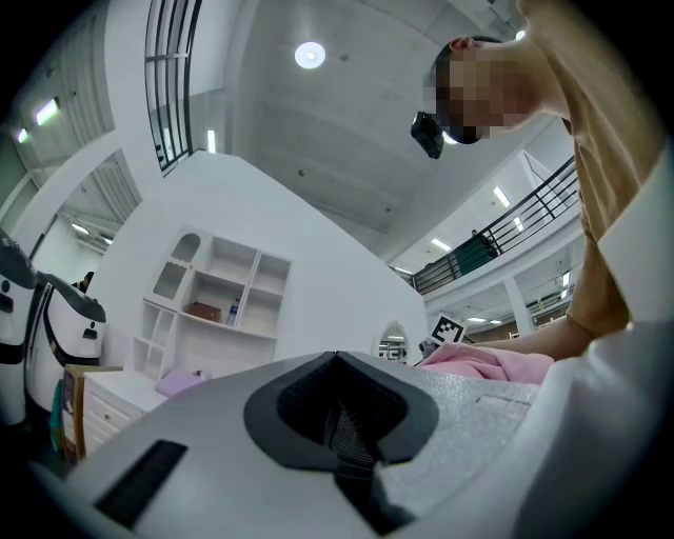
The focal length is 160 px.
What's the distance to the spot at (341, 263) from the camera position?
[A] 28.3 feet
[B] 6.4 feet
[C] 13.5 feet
B
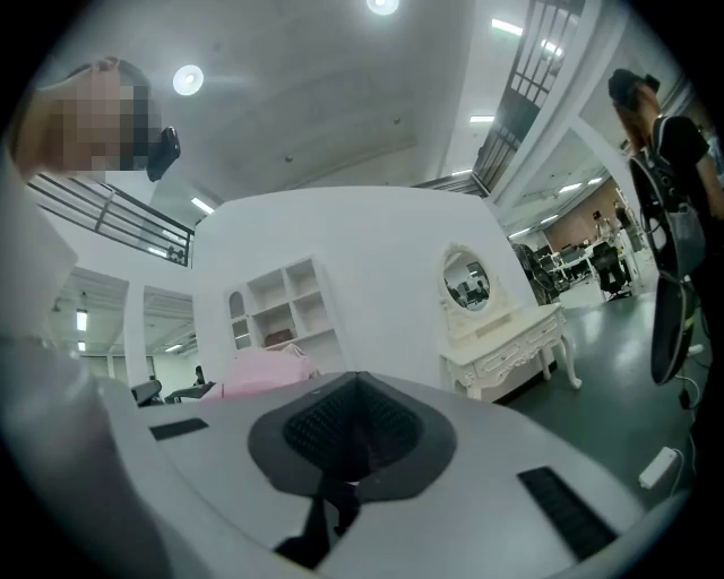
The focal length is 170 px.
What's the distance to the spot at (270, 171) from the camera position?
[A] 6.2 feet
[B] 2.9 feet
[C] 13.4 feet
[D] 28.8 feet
C
